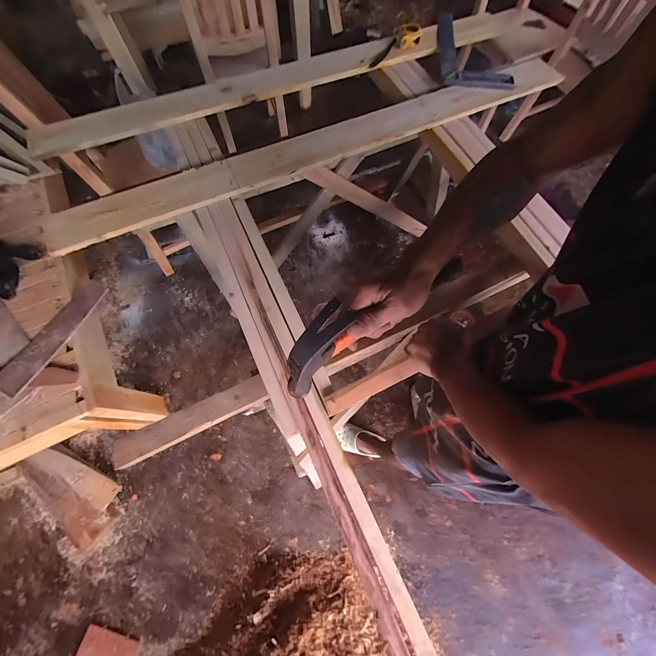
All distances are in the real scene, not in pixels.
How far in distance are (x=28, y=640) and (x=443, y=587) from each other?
5.052 ft

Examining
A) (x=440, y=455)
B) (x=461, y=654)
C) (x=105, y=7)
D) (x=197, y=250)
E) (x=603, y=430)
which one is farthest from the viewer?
(x=105, y=7)

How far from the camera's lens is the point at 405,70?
2.588 feet

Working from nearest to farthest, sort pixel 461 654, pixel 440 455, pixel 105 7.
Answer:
pixel 440 455
pixel 461 654
pixel 105 7

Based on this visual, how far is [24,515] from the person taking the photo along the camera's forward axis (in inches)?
45.65

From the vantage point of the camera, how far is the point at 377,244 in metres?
1.595

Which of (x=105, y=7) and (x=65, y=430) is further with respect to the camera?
(x=105, y=7)

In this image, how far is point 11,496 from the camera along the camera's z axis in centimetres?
118.4

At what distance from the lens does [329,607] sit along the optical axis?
100.5cm

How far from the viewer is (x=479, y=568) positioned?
1111mm

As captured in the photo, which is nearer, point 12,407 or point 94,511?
point 12,407

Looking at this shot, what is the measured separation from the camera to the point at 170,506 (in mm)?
1175

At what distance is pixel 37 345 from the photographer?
94.9 cm

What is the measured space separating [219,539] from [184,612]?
0.821 feet

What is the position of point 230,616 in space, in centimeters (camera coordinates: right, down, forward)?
(-35.3, 104.6, 102.2)

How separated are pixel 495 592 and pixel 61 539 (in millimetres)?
1724

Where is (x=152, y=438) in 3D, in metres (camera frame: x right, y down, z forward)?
(-0.316, 0.199, 0.508)

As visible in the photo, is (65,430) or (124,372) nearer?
(65,430)

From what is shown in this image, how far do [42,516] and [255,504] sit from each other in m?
0.870

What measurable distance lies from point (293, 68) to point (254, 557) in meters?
1.633

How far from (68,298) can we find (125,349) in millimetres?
465

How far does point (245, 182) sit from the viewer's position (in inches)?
24.38

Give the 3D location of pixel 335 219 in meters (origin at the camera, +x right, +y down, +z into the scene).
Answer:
(0.042, -0.639, 1.669)
